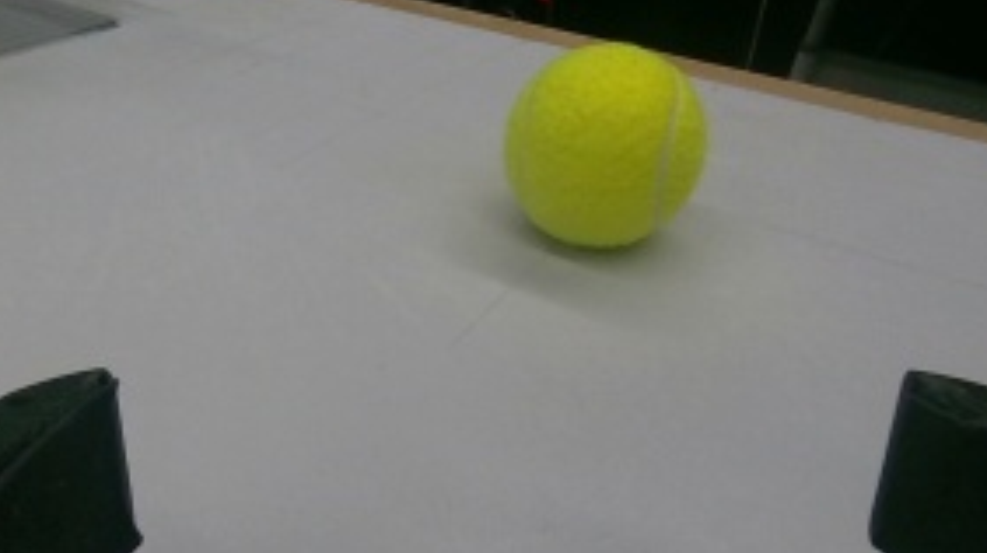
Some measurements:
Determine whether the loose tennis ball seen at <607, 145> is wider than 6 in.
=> Nope
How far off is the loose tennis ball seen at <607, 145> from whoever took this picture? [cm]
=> I'd estimate 22.6 cm.
